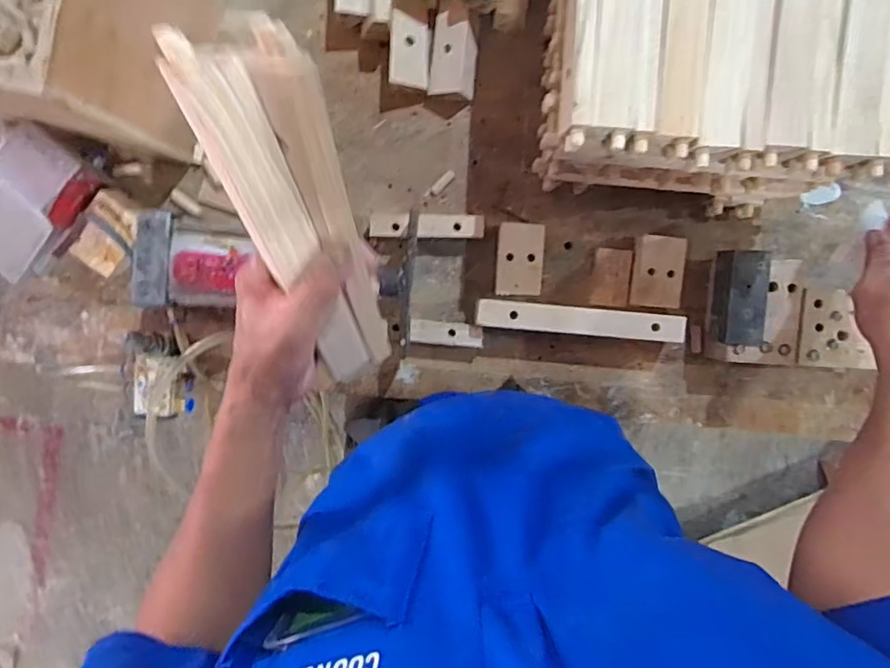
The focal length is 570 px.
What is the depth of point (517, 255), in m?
0.624
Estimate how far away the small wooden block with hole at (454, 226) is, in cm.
63.7
